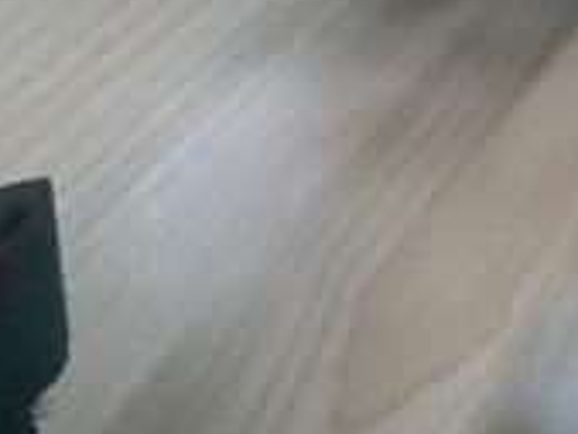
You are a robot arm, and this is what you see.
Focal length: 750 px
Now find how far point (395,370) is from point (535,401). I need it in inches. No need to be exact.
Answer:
roughly 1 inch
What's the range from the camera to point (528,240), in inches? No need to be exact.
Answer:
5 inches from the camera.
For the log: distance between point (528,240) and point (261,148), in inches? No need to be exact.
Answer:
My estimate is 2 inches.
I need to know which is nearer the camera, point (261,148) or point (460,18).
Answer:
Should be point (261,148).
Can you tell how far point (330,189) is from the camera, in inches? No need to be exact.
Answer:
It's roughly 5 inches from the lens.
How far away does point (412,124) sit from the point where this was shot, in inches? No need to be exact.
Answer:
Somewhere near 6 inches.
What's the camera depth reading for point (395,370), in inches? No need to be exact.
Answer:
Its depth is about 5 inches.
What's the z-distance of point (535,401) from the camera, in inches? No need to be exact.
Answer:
The camera is 5 inches from point (535,401).
